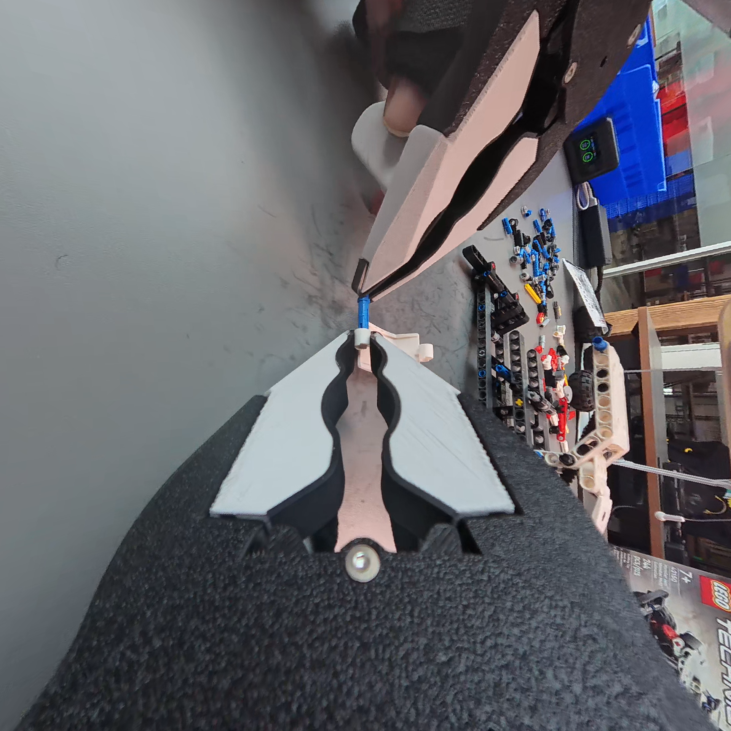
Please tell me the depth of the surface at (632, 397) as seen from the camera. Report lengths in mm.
1527 millimeters.
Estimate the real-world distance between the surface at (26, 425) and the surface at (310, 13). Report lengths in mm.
211 millimeters.
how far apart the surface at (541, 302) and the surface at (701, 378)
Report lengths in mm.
3997 millimeters.
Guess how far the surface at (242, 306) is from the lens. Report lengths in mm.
119 millimeters.
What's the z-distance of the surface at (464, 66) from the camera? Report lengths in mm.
94 millimeters.
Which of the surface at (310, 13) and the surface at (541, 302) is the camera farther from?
The surface at (541, 302).
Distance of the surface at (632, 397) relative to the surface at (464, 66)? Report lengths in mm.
1951 millimeters.
